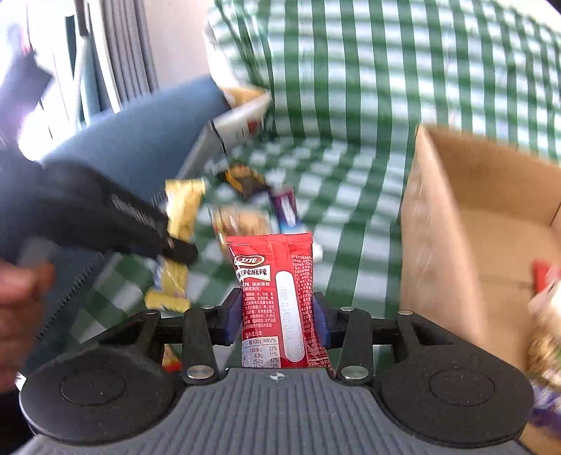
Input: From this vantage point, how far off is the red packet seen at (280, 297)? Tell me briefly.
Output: Depth: 0.14 m.
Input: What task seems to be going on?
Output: Sorting packets into a box
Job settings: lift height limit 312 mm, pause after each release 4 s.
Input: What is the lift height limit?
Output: The lift height limit is 312 mm.
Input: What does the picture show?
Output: A black gripper holds a red and white packet above a green checked cloth, with other packets around, a cardboard box on the right and a blurry black device on the left.
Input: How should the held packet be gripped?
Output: Grip it gently but securely so the wrapper and its contents aren't crushed.
